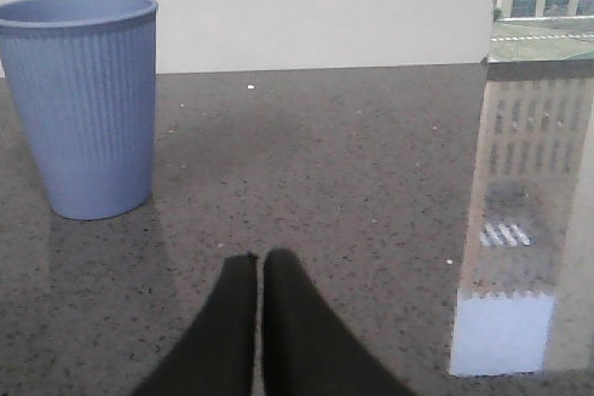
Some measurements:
- Distance, please: fingertips to the light blue ribbed cup.
- 19.2 centimeters
